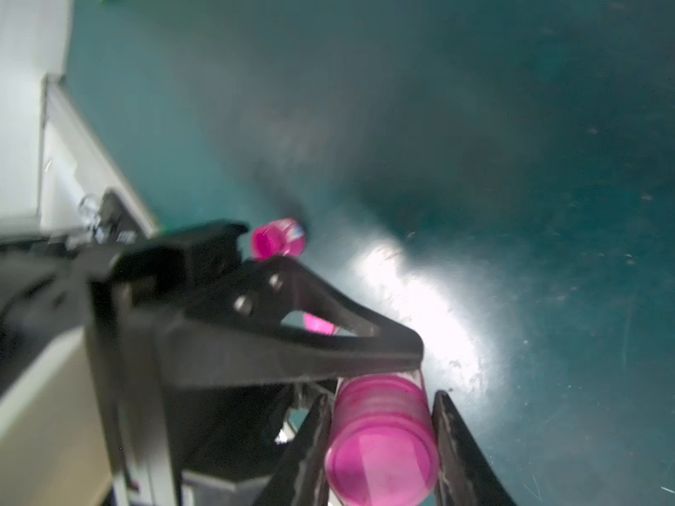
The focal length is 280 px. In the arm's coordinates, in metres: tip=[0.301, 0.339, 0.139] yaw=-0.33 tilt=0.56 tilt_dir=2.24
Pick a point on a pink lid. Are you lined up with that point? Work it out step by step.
Pink lid: at (380, 452)
Going straight down, the gripper lands at: (377, 409)
Gap right in the image ≈ 0.009 m
Gap up in the image ≈ 0.001 m
Image right, in the arm's axes = (cos(yaw), sin(yaw)) = (cos(-0.33), sin(-0.33)) = (0.946, -0.324)
Image up, in the arm's axes = (-sin(yaw), cos(yaw)) = (0.324, 0.946)
Move = gap right * image right + gap up * image up = 0.009 * (0.946, -0.324) + 0.001 * (0.324, 0.946) = (0.009, -0.002) m
New position = tip + move = (0.301, 0.339) + (0.009, -0.002) = (0.310, 0.337) m
Distance to move = sqrt(0.009^2 + (-0.002)^2) = 0.009 m
Lined up (within 0.02 m)? 0.009 < 0.02, so yes
